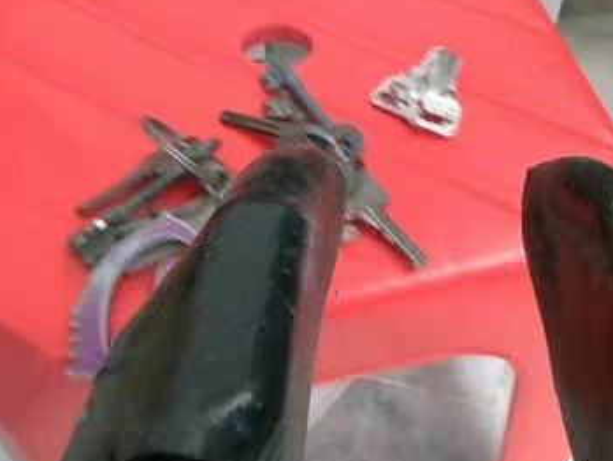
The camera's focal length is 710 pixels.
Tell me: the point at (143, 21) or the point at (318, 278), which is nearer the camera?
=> the point at (318, 278)
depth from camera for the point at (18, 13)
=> 13.2 inches
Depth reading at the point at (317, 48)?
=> 12.0 inches
